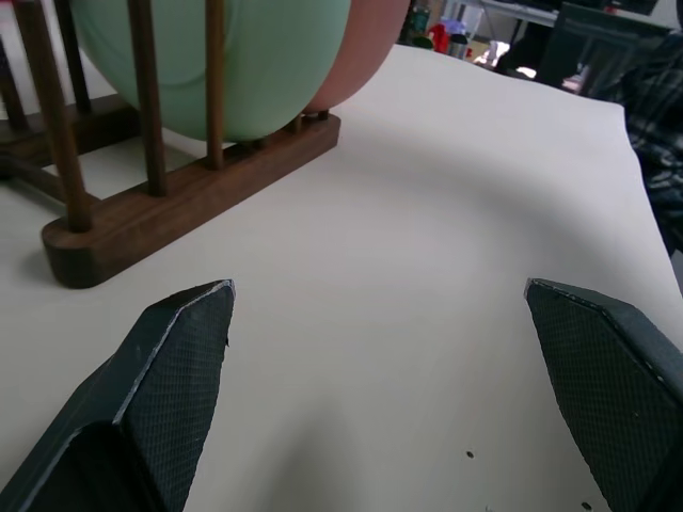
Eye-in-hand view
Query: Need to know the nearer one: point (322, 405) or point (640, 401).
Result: Point (640, 401)
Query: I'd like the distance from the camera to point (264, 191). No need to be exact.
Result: 25 cm
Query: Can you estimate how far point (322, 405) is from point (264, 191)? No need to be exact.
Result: 15 cm
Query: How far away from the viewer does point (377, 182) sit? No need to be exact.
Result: 29 cm
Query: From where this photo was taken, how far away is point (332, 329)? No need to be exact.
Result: 17 cm
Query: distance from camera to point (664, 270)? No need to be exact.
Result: 26 cm
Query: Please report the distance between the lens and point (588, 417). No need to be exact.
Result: 8 cm
